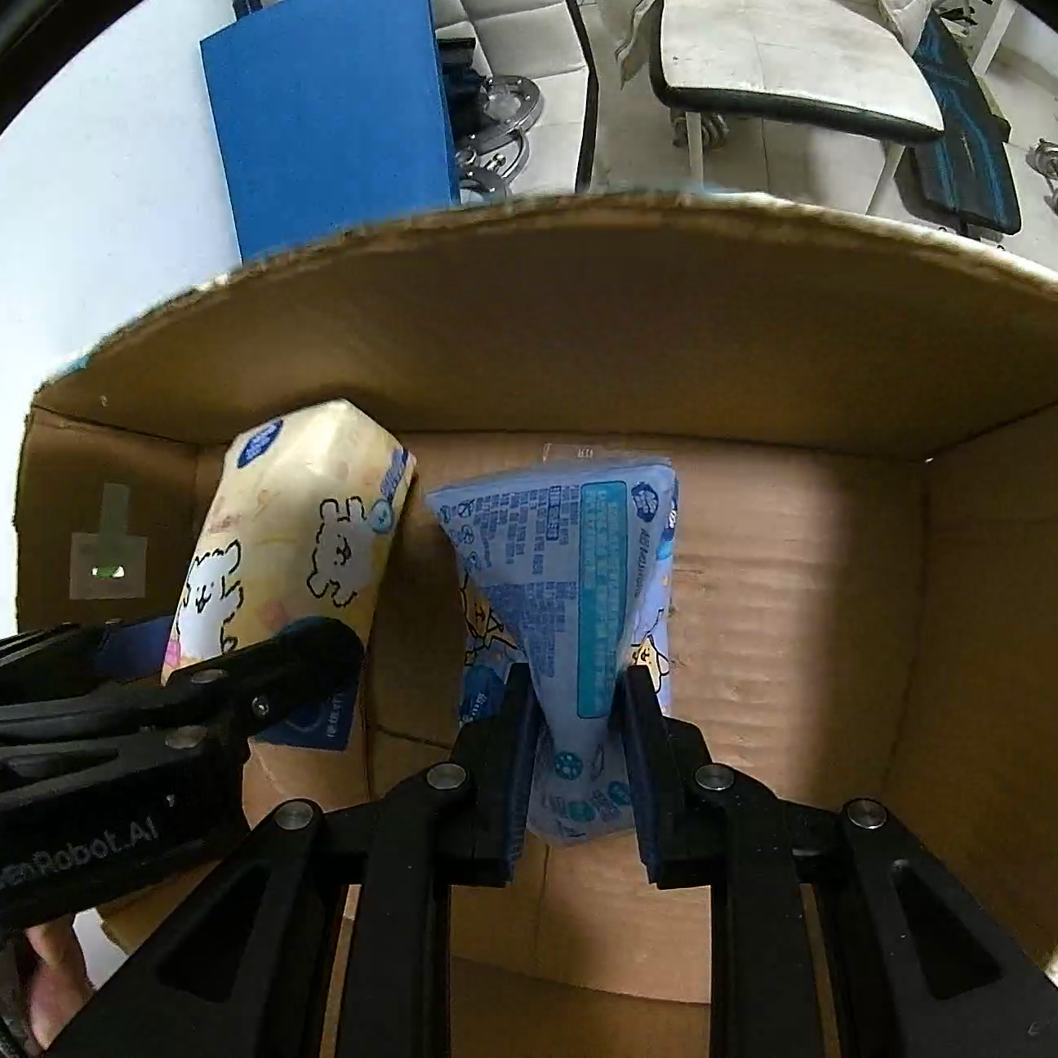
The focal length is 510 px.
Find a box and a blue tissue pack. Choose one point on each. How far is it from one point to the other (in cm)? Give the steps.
Box: at (989, 610), depth ≈ 9.5 cm
Blue tissue pack: at (572, 585), depth ≈ 10.2 cm
Gap across the image ≈ 10.7 cm
Depth gap = 10.2 - 9.5 = 0.7 cm
Distance = sqrt(gap across the image^2 + depth gap^2) = sqrt(10.7^2 + 0.7^2) = 10.7 cm
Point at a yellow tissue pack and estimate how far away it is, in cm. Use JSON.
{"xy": [295, 553], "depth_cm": 11.6}
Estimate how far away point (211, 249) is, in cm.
41.1
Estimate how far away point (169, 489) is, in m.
0.184
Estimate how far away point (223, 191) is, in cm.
38.9
